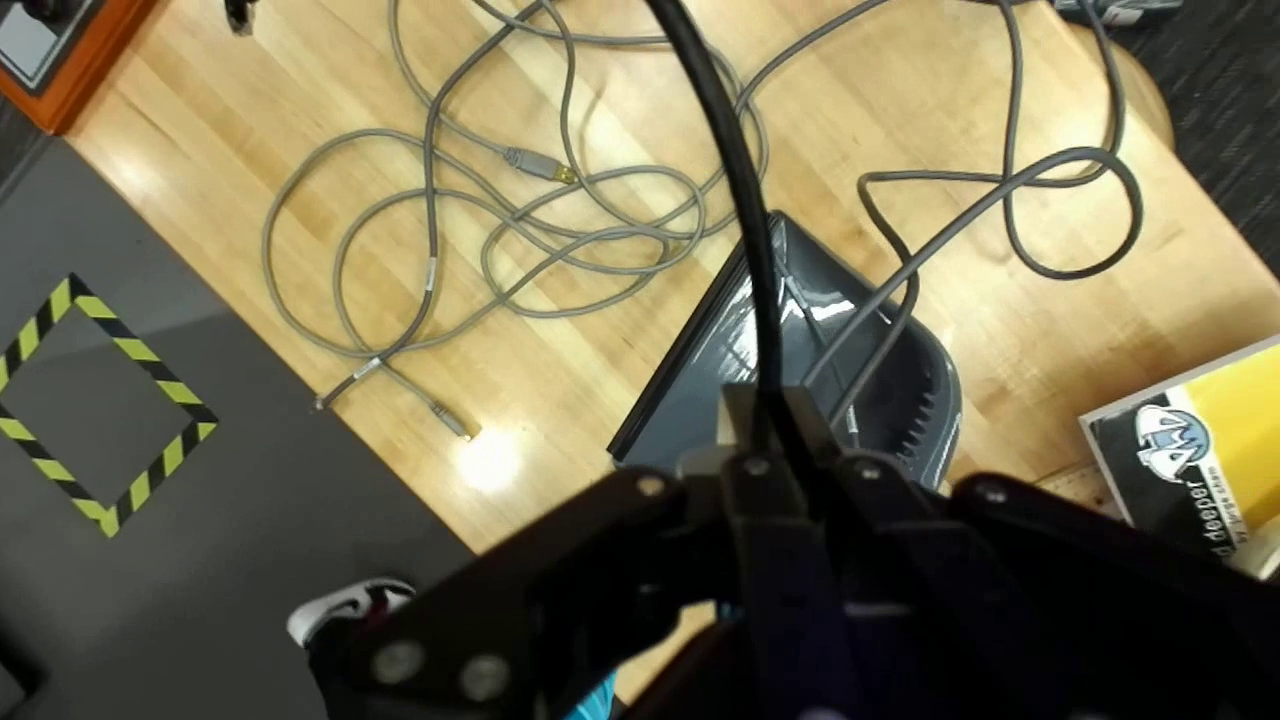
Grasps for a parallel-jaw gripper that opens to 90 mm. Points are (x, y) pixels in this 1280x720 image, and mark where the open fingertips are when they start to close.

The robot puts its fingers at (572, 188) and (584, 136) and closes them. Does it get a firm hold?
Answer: No

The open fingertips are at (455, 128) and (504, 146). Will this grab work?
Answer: No

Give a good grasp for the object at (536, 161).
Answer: [[502, 176], [517, 131]]

